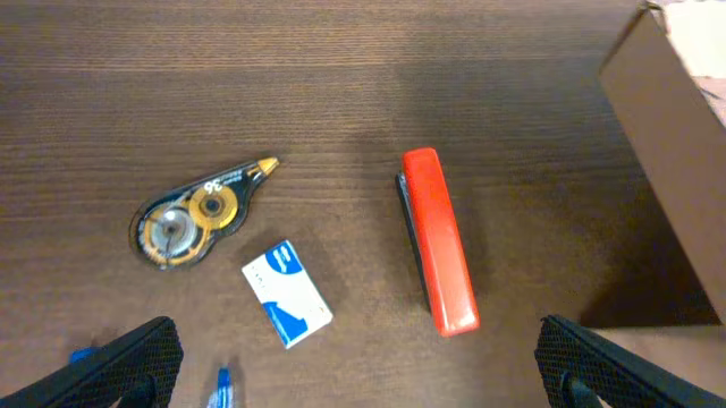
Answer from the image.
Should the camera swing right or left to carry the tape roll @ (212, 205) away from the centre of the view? right
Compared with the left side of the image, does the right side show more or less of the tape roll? less
